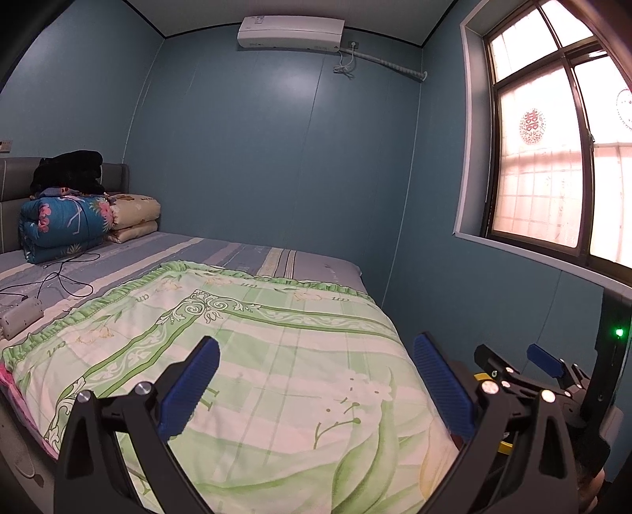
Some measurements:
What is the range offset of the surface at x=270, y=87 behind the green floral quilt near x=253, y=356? roughly 1.1 m
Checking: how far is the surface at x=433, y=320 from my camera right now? roughly 1.1 m
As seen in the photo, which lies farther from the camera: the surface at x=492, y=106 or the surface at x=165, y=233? the surface at x=165, y=233
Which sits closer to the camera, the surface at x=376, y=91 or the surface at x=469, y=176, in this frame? the surface at x=469, y=176
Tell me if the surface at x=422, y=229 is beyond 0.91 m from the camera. yes
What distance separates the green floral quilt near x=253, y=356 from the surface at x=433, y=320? roughly 1.0 m
